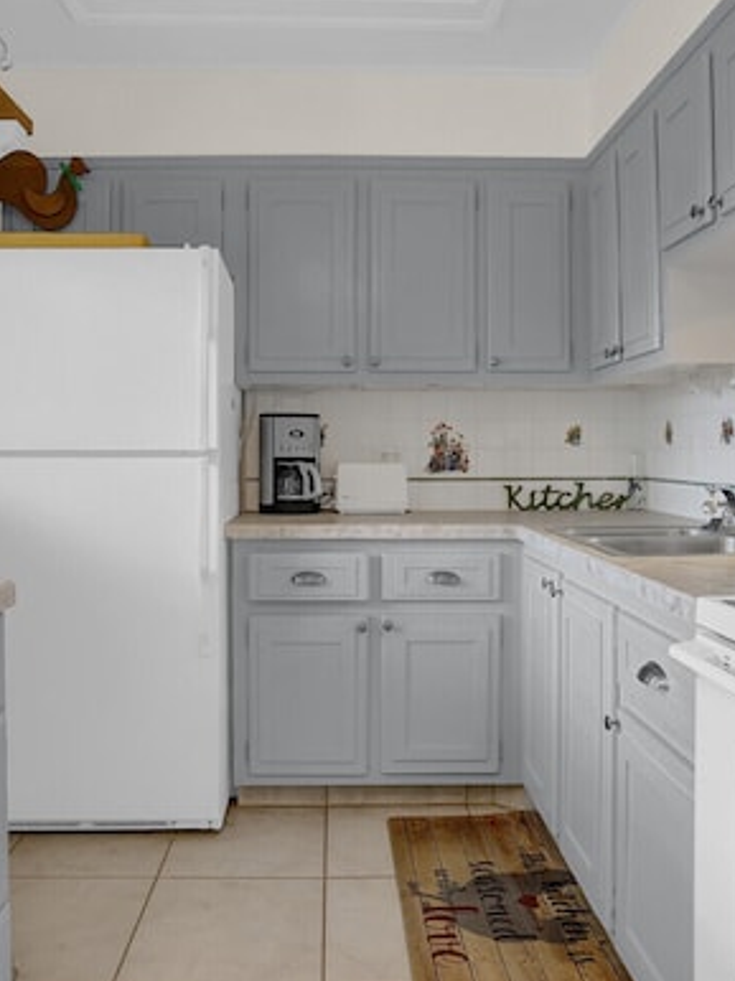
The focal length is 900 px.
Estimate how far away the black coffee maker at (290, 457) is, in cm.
332.4
